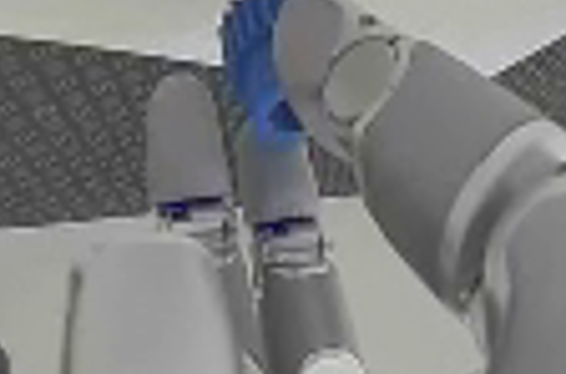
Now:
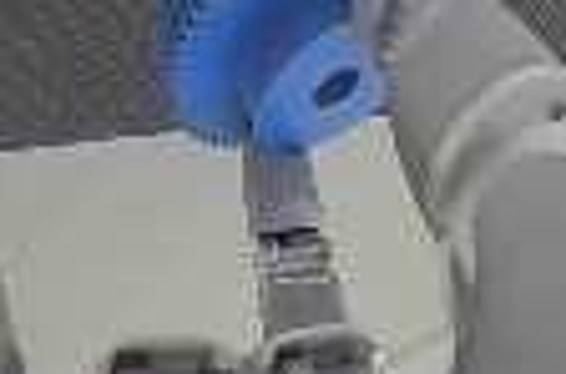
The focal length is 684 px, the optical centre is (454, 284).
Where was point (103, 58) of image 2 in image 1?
[126, 134]
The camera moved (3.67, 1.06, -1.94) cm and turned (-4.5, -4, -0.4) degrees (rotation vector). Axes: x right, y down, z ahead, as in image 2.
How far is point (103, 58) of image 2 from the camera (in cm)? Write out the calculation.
In image 1: (126, 134)
Lens distortion: too large to triangulate
Estimated depth ≈ 22.0 cm
